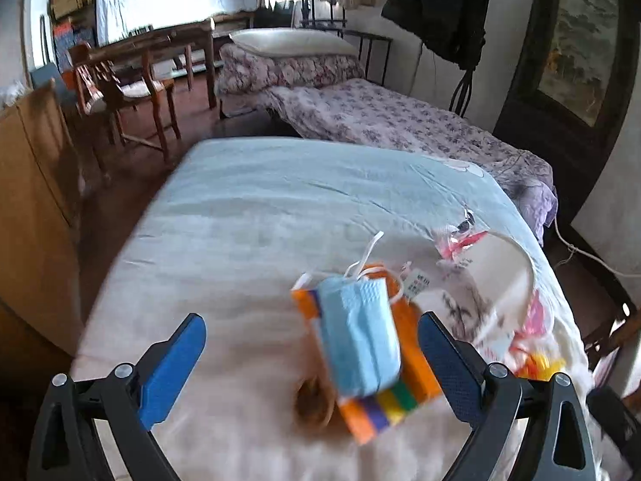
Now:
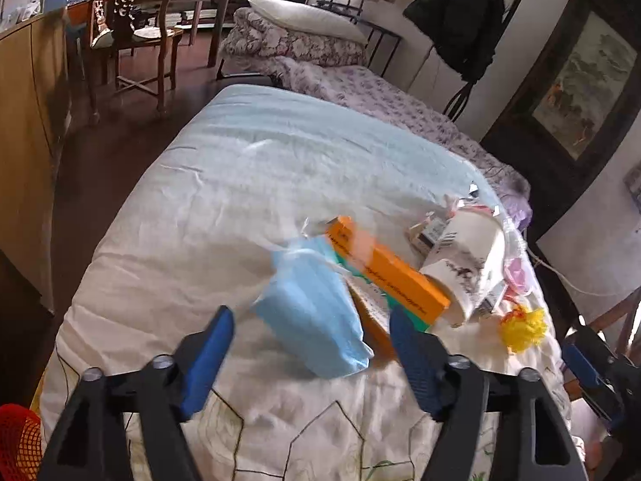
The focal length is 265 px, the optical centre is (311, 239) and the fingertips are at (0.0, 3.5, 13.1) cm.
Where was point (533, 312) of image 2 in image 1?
[549, 364]
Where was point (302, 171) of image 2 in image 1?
[257, 241]
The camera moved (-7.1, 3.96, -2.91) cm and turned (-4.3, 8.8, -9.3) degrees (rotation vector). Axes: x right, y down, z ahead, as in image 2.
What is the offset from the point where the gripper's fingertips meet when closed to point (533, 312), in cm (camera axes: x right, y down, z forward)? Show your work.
In image 1: (549, 364)
Lens distortion: too large to triangulate
Depth: about 17.4 cm
Right of the camera: about 20.7 cm
Down from the camera: about 6.8 cm
Offset = (right, down, depth) - fingertips = (20.7, 6.8, 17.4) - (0.0, 3.5, 13.1) = (20.7, 3.3, 4.3) cm
Between the fingers? no
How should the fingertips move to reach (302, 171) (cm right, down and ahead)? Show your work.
In image 1: (257, 241)
Lens distortion: small
Corrected for the turn = (257, 241) rotated by (4.3, -8.8, 9.3) degrees = (215, 208)
Parallax in x = 215 - 302 = -87 px
Pixels from centre = 215 - 311 = -96 px
Depth = (focal length * move right - pixels from centre * move ahead) / parallax = (265 * (-7.1) - (-96) * (-2.91)) / (-87) = (-1881.5 - 279.36) / (-87) = -2160.86 / (-87) = 24.8 cm
Right of the camera = (x - centre x) * depth / focal length = (302 - 311) * 24.8 / 265 = -0.8 cm
Down from the camera = (y - centre y) * depth / focal length = (171 - 239) * 24.8 / 265 = -6.4 cm
Offset = (right, down, depth) - fingertips = (-0.8, -6.4, 24.8) - (0.0, 3.5, 13.1) = (-0.8, -9.9, 11.7) cm
Between the fingers? no
